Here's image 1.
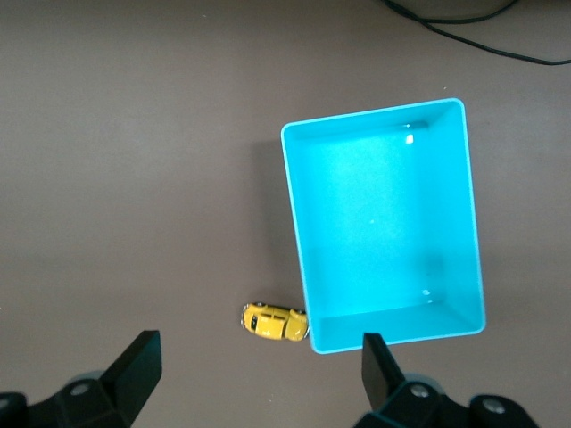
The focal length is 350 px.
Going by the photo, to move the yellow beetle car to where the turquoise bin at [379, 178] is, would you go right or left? right
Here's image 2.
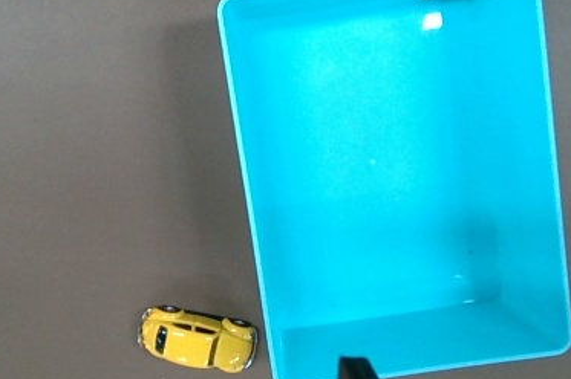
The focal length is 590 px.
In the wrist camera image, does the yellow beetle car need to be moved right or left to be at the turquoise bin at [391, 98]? right
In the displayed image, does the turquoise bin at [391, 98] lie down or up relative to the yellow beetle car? up
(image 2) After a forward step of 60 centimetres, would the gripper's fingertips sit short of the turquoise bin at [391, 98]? no
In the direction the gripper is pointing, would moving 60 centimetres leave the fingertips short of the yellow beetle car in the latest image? no
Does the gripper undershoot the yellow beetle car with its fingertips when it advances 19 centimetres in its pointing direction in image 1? yes
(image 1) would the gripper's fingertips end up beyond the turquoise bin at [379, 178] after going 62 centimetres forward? yes
